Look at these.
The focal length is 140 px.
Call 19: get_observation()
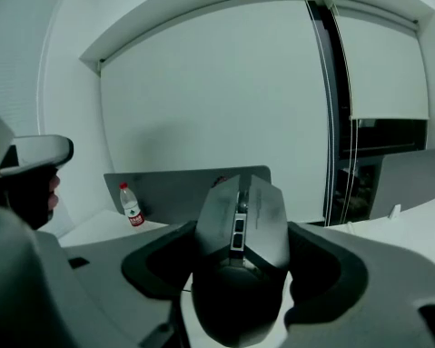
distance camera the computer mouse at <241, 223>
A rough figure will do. Approximately 10 centimeters.
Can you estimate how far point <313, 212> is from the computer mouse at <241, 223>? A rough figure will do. Approximately 62 centimeters.
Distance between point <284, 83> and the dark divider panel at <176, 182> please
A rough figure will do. Approximately 53 centimeters.
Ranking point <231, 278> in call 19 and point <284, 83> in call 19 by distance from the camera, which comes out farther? Point <284, 83> in call 19.
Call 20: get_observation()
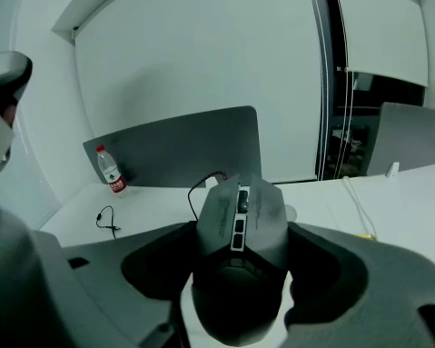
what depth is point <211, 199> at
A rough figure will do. Approximately 12 centimeters.
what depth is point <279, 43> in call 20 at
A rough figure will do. Approximately 30 centimeters.
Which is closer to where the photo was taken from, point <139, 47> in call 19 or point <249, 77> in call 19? Point <249, 77> in call 19.
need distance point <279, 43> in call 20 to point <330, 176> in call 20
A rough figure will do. Approximately 61 centimeters.
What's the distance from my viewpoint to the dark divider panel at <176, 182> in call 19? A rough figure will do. Approximately 46 centimeters.
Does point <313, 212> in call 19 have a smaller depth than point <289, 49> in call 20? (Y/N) N.
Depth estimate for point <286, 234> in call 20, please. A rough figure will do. Approximately 9 centimeters.
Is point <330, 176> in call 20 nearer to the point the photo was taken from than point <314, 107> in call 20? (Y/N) N.
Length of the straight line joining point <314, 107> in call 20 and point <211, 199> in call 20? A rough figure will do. Approximately 51 centimeters.
